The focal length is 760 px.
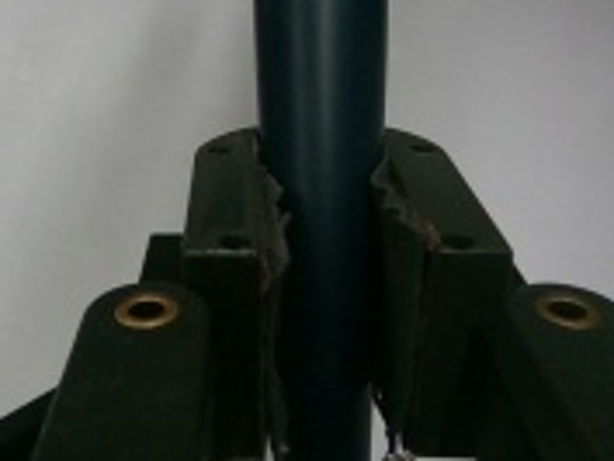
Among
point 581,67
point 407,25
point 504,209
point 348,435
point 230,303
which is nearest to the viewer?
point 230,303

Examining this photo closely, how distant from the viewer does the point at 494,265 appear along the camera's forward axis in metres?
0.076

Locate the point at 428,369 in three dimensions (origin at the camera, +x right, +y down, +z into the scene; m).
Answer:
(0.012, 0.014, 0.081)

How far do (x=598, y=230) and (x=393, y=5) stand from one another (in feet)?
0.386

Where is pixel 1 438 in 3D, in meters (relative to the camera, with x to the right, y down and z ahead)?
(-0.028, 0.019, 0.068)

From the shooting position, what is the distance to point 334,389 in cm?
9.5

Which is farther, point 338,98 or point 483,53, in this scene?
point 483,53

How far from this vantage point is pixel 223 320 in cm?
7.8

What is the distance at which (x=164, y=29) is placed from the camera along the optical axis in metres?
0.302

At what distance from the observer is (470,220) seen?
8.2 centimetres

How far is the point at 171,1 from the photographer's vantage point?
31.2cm

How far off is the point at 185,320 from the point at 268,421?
2.1 cm

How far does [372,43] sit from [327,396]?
4.4 centimetres

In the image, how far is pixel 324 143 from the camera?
0.299 ft

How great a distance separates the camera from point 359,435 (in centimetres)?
9.9

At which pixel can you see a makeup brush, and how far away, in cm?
(324, 15), 8.9 cm

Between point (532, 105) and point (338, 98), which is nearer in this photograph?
point (338, 98)

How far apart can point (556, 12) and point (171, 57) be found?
14.3 cm
